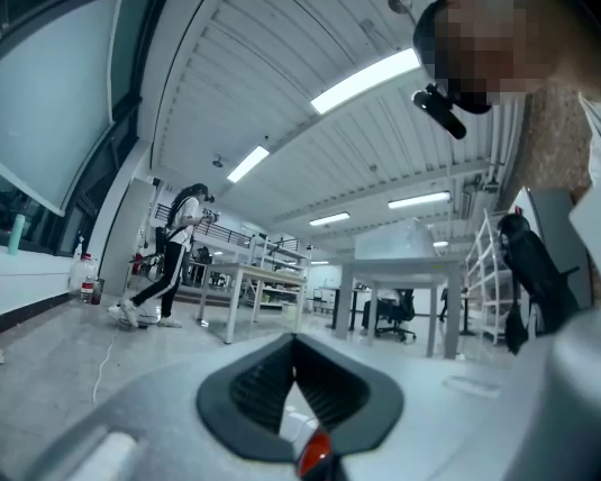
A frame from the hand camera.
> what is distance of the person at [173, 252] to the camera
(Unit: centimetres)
Roughly 126 cm.
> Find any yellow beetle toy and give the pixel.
This photo doesn't show any yellow beetle toy.
